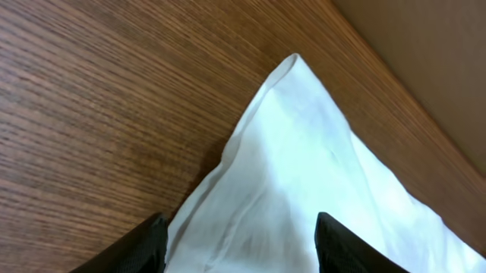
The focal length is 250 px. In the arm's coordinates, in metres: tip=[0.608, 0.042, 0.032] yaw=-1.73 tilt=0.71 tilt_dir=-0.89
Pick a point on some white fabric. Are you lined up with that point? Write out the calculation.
White fabric: pixel (299, 170)
Where the gripper would land if lowered straight down: (205, 204)
Gap right in the picture ≈ 0.063 m
Gap up in the picture ≈ 0.016 m
Picture right, in the arm's axes = (cos(yaw), sin(yaw)) = (cos(-1.73), sin(-1.73)) = (-0.159, -0.987)
Picture up, in the arm's axes = (-sin(yaw), cos(yaw)) = (0.987, -0.159)
Move = gap right × picture right + gap up × picture up = 0.063 × (-0.159, -0.987) + 0.016 × (0.987, -0.159) = (0.006, -0.065) m
Target = tip + move = (0.608, 0.042) + (0.006, -0.065) = (0.614, -0.023) m
Distance to move = √(0.006² + (-0.065)²) = 0.065 m
Lined up (within 0.02 m)? 0.065 ≥ 0.02, so no
